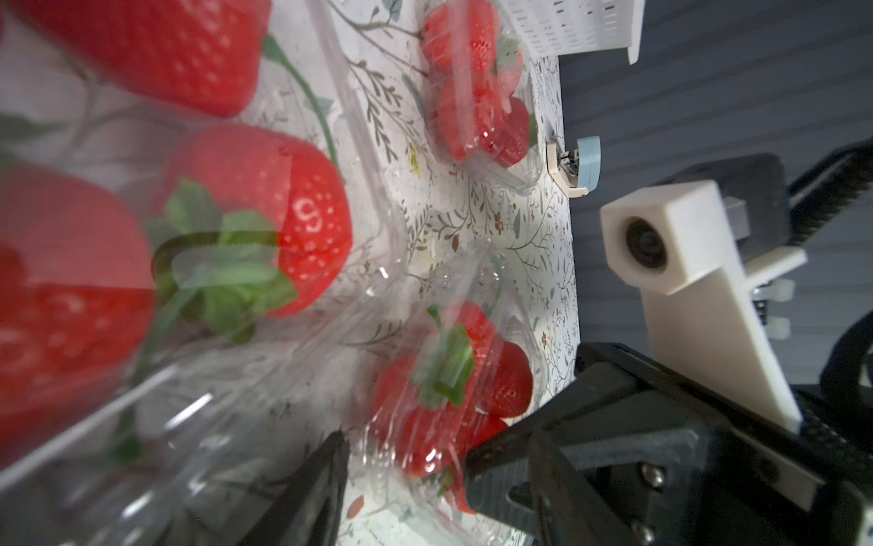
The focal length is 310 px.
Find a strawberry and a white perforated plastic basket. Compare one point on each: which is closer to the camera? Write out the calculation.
Strawberry: pixel (434, 38), depth ≈ 16.1 cm
White perforated plastic basket: pixel (562, 27), depth ≈ 28.4 cm
Depths: 16.1 < 28.4
Closer: strawberry
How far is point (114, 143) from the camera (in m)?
0.064
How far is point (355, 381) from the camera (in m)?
0.116
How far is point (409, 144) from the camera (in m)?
0.155
